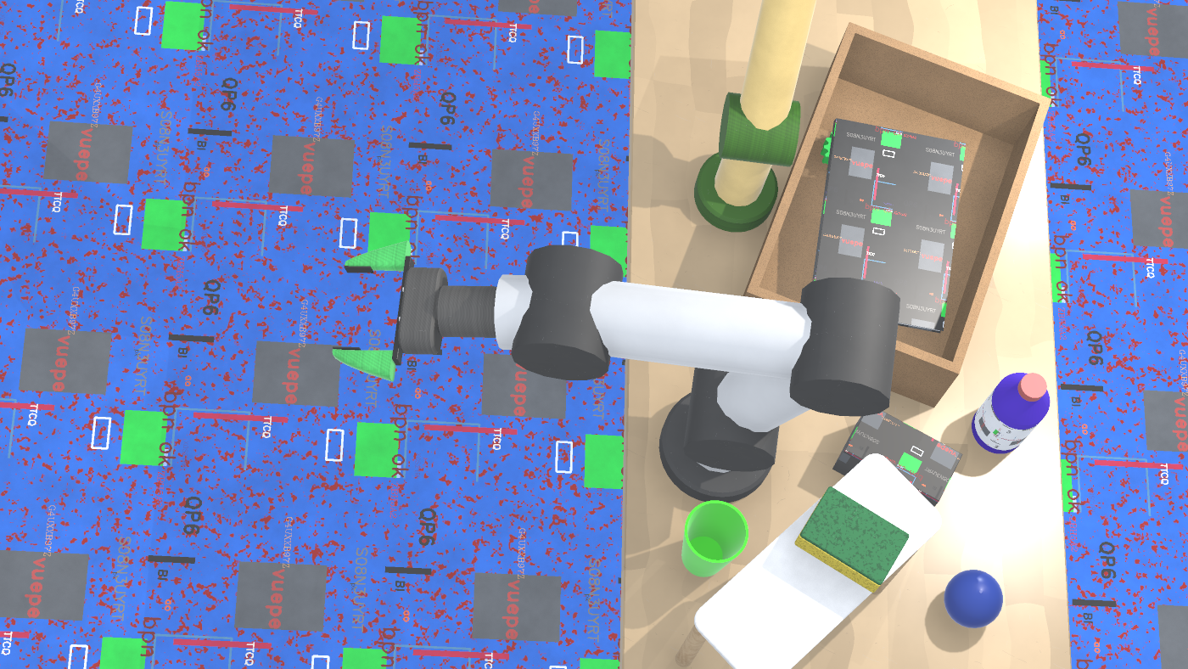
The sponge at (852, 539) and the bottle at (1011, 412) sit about 0.3 meters from each other.
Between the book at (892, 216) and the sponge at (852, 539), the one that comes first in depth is the sponge.
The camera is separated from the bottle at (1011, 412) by 2.6 meters.
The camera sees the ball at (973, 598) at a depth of 2.6 meters.
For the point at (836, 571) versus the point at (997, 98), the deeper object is the point at (997, 98).
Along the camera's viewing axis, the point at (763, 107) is 2.6 meters out.
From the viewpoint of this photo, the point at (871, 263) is 2.7 meters away.
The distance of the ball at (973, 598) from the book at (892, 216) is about 0.5 meters.
